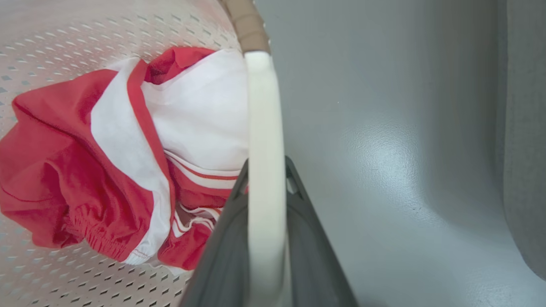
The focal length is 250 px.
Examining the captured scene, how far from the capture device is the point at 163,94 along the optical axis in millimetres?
187

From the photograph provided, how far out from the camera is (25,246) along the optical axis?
209mm

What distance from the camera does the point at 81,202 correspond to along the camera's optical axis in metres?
0.172

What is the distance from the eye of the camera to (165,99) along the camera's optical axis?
0.614 ft

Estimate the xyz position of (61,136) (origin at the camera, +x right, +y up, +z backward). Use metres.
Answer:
(-0.169, 0.014, -0.181)

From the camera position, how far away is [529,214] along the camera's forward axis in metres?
0.181

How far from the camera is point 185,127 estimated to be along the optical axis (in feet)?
0.579

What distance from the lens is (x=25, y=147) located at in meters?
0.179

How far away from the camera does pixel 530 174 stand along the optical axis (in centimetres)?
18.1

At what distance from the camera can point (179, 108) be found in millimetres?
182
